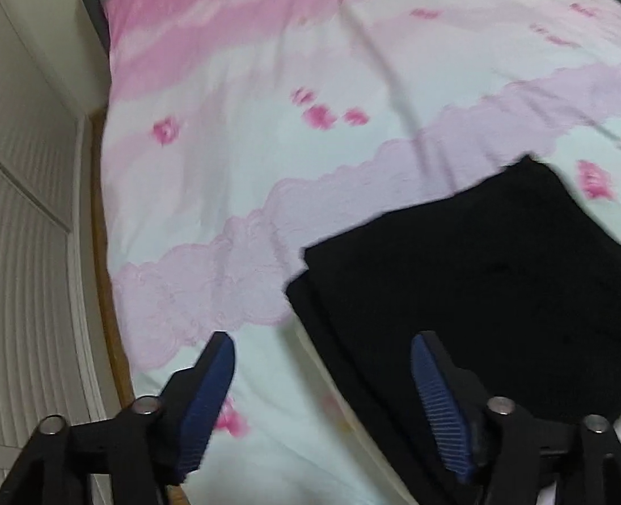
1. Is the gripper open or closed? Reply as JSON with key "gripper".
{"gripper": "open"}
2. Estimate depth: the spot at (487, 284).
around 0.247 meters
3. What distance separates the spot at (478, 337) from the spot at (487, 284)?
around 0.043 meters
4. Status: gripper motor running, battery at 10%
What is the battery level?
It's at 10%
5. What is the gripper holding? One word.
Nothing
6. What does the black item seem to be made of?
It seems to be made of fabric.
